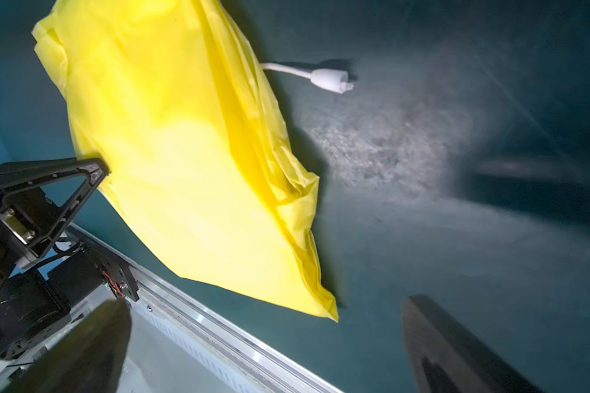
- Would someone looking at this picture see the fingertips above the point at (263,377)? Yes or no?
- Yes.
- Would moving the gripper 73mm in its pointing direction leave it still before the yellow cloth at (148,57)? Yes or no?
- Yes.
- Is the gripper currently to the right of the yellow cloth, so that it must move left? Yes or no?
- Yes.
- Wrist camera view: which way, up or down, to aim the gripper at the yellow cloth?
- Up.
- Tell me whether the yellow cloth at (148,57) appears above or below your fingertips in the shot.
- Above.
